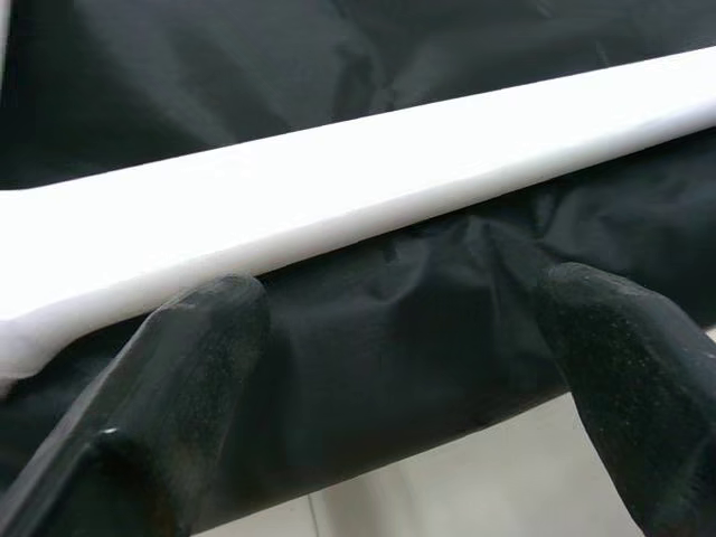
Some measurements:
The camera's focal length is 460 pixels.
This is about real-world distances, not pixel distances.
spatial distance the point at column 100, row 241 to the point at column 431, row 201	86mm
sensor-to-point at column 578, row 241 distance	147mm
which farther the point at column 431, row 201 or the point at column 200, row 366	The point at column 431, row 201
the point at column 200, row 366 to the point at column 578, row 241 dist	126mm
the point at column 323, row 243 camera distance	122mm
